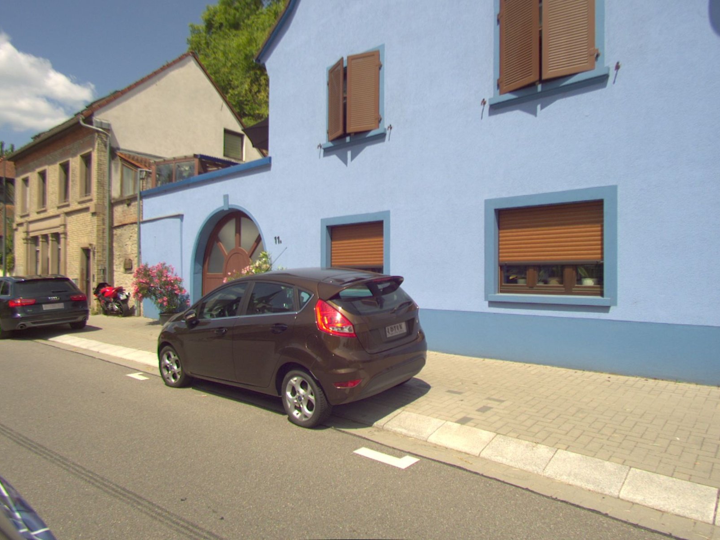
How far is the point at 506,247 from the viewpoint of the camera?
22.3 ft

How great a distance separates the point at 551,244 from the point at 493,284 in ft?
3.20

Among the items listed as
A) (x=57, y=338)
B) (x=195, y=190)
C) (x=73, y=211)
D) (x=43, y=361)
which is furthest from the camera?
(x=73, y=211)

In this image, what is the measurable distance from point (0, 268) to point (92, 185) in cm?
985

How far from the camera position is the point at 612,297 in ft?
18.6

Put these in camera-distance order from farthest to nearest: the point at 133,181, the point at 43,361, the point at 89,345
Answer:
the point at 133,181, the point at 89,345, the point at 43,361

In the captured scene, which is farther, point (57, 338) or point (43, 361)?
point (57, 338)

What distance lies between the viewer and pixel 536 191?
6375 millimetres

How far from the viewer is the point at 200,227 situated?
40.6 ft

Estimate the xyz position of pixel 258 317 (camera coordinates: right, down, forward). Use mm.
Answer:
(-1077, 490, 4766)

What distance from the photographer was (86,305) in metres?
11.3

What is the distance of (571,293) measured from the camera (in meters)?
6.23

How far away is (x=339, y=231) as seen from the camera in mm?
9122

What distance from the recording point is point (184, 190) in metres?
12.9

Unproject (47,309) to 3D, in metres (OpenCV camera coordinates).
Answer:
(-7.32, 0.89, 10.55)

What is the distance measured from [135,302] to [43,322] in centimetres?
428

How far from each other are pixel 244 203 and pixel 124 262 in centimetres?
711

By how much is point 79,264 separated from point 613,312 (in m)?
17.8

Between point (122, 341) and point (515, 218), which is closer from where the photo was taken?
point (515, 218)

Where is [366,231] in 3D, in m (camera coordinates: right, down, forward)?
(0.14, -0.73, 8.63)

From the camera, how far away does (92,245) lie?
53.1ft

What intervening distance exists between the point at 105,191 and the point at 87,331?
687 cm
